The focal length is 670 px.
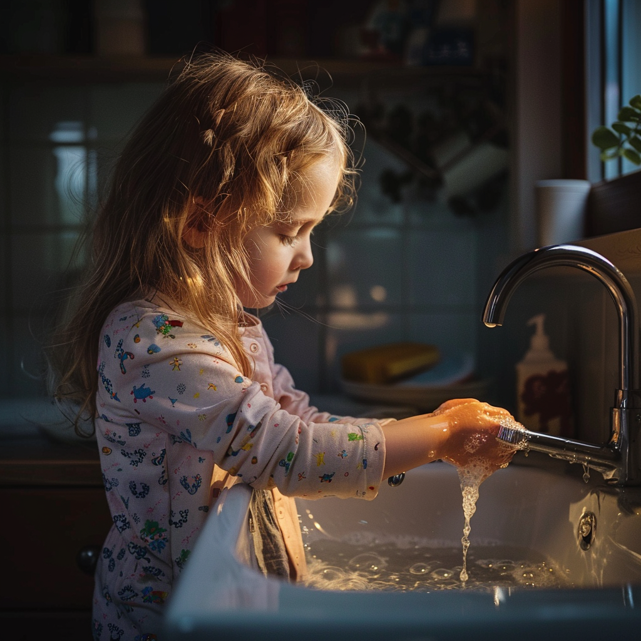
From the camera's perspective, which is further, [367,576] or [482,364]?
[482,364]

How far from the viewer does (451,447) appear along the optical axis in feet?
2.23

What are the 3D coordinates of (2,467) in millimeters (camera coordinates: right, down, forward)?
(-478, 220, 1009)

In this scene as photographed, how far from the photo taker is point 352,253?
1.62 metres

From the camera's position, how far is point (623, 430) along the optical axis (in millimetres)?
680

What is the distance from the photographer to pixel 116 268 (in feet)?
2.60

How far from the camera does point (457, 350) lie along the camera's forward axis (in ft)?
5.32

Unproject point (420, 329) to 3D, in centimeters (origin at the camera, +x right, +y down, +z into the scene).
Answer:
(24, 2, 163)

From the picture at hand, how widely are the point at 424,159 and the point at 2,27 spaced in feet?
3.24

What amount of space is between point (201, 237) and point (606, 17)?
0.88 metres

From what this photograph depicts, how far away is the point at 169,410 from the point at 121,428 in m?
0.10

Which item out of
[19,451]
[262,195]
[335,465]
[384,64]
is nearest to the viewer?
[335,465]

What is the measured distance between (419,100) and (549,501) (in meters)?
1.04

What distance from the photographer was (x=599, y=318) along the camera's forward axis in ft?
3.18

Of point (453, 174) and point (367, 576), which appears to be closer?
point (367, 576)

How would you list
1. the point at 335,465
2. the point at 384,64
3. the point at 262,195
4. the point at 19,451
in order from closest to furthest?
the point at 335,465 < the point at 262,195 < the point at 19,451 < the point at 384,64

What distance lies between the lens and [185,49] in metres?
1.55

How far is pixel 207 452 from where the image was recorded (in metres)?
0.69

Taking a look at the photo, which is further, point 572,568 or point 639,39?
point 639,39

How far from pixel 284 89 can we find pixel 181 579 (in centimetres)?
64

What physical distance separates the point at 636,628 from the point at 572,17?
1192 mm

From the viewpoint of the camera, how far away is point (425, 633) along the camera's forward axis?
0.34 meters

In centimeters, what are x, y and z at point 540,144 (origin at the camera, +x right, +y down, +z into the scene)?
(43, -34, 131)
